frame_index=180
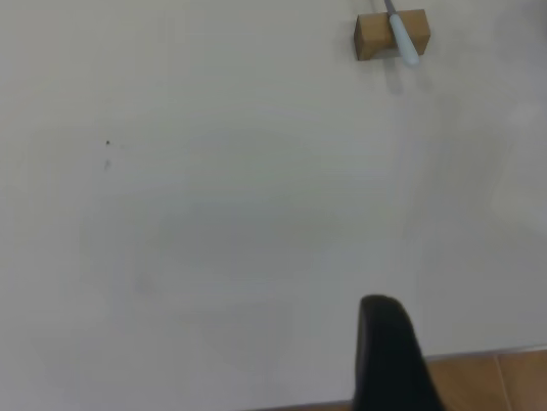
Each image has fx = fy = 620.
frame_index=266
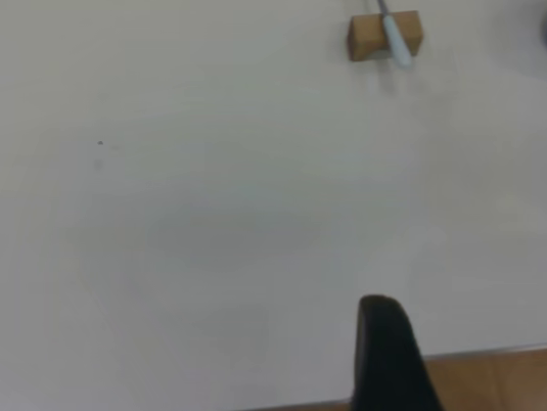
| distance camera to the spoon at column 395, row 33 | 512mm. |
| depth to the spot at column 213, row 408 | 417mm. |
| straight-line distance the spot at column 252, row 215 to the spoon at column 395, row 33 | 191mm. |
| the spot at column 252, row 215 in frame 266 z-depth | 478mm. |
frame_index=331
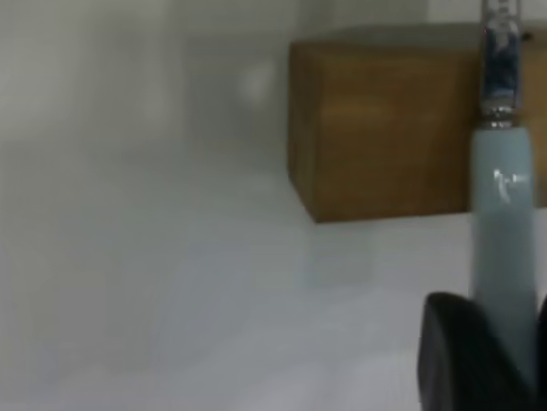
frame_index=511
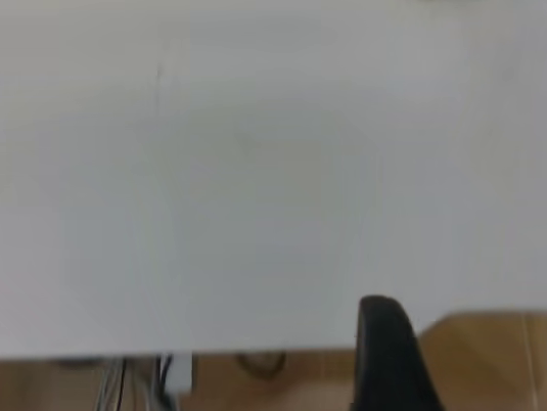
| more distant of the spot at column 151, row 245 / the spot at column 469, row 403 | The spot at column 469, row 403. |
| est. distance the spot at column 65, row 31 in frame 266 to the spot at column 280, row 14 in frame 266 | 191mm. |
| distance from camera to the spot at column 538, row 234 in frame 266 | 474mm. |
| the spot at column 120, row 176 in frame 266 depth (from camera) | 491mm. |
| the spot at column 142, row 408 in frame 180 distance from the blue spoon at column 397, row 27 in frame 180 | 351mm. |
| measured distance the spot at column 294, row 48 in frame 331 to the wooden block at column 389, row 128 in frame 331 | 25mm. |
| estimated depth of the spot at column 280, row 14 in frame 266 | 564mm. |
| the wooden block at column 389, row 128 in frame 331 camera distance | 109mm. |
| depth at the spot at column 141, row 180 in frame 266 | 489mm. |
